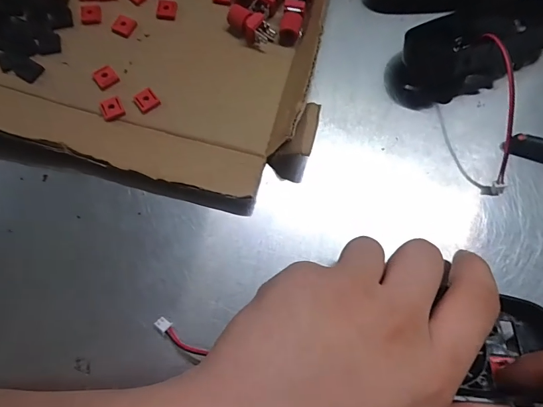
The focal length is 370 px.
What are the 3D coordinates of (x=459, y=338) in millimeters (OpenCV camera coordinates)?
(74, 53, 149)

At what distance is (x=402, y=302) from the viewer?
149 millimetres

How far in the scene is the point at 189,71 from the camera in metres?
0.246

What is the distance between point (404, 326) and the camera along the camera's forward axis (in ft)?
0.467

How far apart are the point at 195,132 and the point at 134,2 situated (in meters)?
0.111

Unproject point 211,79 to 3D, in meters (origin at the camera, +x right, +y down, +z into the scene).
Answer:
(-0.041, -0.084, 0.247)

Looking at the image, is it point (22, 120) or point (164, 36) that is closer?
point (22, 120)

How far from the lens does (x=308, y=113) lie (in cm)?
21.3

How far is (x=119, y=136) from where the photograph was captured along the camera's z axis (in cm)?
22.5

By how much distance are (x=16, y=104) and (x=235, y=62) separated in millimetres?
142

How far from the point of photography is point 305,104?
0.209 m

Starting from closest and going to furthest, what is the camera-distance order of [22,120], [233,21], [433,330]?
[433,330] < [22,120] < [233,21]

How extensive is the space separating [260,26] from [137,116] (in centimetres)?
10.3

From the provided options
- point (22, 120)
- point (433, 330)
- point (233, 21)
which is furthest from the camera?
point (233, 21)

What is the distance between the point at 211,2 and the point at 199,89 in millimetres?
70

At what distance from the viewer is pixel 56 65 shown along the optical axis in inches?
9.37

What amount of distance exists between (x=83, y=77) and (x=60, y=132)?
45mm

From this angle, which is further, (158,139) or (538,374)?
(158,139)

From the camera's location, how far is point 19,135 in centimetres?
21.3

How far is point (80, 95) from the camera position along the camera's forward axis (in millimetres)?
234

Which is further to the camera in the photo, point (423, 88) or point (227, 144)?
point (423, 88)

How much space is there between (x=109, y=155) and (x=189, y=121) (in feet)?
0.177

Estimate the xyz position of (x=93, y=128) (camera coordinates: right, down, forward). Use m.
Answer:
(-0.111, -0.047, 0.225)
